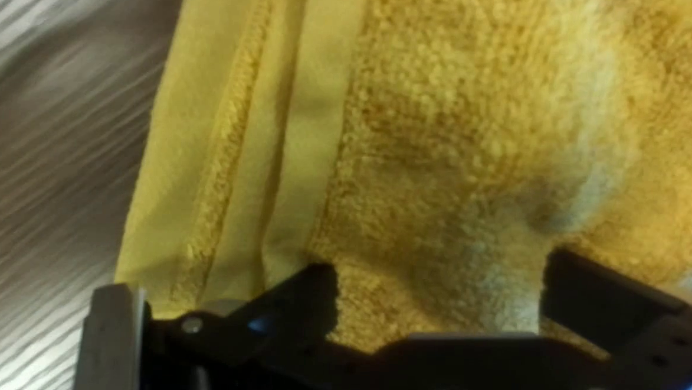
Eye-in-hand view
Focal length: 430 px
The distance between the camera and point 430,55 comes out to 0.12 m.
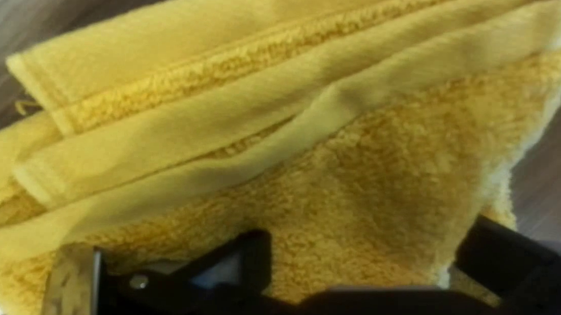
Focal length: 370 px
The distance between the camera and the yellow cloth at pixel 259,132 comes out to 0.12 m.
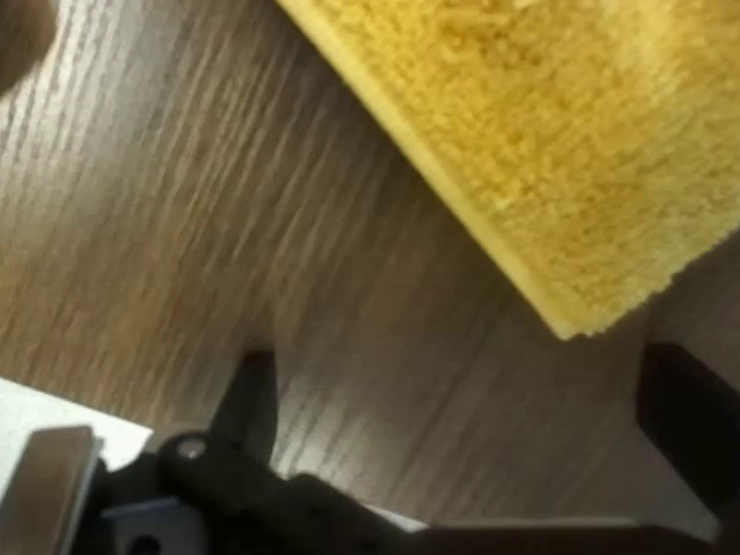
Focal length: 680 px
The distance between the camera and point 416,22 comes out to 0.12 m.
